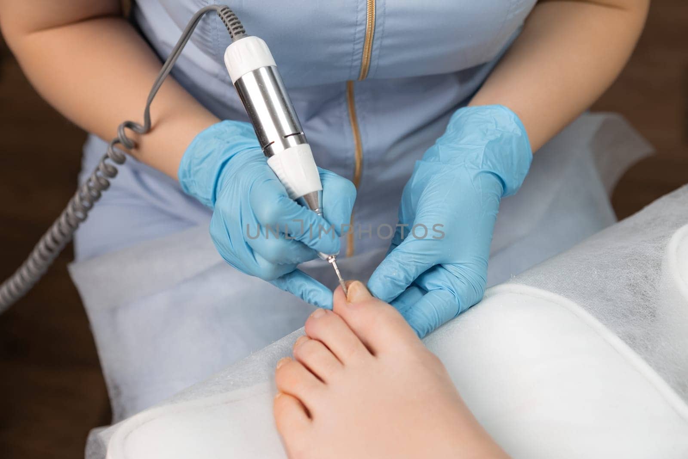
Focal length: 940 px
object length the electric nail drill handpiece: 16.6 centimeters
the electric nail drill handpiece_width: 2.6 centimeters
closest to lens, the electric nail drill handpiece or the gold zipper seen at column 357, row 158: The electric nail drill handpiece
